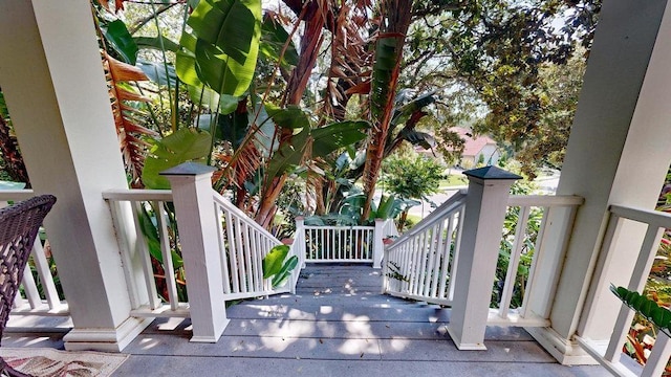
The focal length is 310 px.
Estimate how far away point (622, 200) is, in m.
1.28
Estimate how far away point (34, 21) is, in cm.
118.5
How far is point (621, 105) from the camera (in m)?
1.23
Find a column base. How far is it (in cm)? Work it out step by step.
Location: (106, 336)
Edges: (65, 345), (153, 319)
Size in the image = sqrt((153 - 65)^2 + (345 - 319)^2) = 92 px
Physical size: about 45.5 cm
Distance from the camera = focal length * physical size / size in the image = 310 * 45.5 / 92 = 153.3 cm
